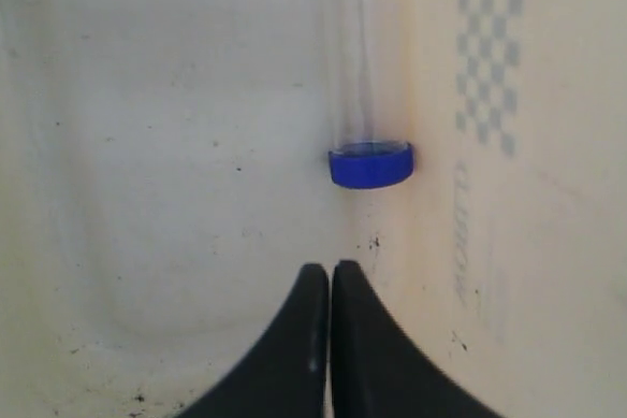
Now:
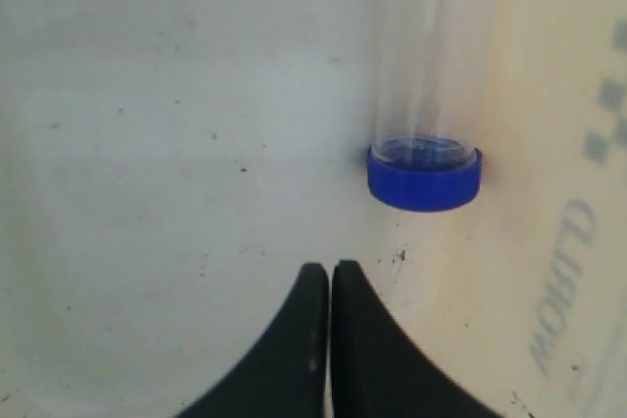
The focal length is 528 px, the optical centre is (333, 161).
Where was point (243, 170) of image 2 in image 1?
[238, 169]
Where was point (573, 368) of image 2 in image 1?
[476, 291]
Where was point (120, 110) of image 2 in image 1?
[150, 128]
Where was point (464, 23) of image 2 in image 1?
[385, 51]
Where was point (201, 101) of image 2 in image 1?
[204, 119]
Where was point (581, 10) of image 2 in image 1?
[441, 31]
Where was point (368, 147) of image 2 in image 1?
[330, 149]
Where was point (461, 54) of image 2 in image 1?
[387, 73]
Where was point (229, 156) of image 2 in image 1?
[227, 159]
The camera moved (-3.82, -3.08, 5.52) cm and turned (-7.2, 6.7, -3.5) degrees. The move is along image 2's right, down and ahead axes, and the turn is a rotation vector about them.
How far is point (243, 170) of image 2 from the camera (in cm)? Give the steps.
Same point in image 1: (238, 169)
Lens distortion: small
With the camera's turn undone = (238, 169) rotated by (7.2, -6.7, 3.5) degrees = (173, 94)
Shift in y = 94 - 170 = -76 px
Pixels from centre = 94 - 161 = -67 px
Depth = (focal length · move down - pixels from centre · move ahead) / shift = (528 · (-3.08) - (-67) · 5.52) / (-76) = (-1626.24 - (-369.84)) / (-76) = -1256.4 / (-76) = 16.5 cm
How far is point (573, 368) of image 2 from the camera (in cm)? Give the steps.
Same point in image 1: (476, 291)
Lens distortion: small
With the camera's turn undone = (476, 291) rotated by (7.2, -6.7, 3.5) degrees = (403, 226)
Shift in x = 403 - 573 = -170 px
Pixels from centre = 403 - 333 = 70 px
Depth = (focal length · move right - pixels from centre · move ahead) / shift = (528 · (-3.82) - 70 · 5.52) / (-170) = (-2016.96 - 386.4) / (-170) = -2403.36 / (-170) = 14.1 cm
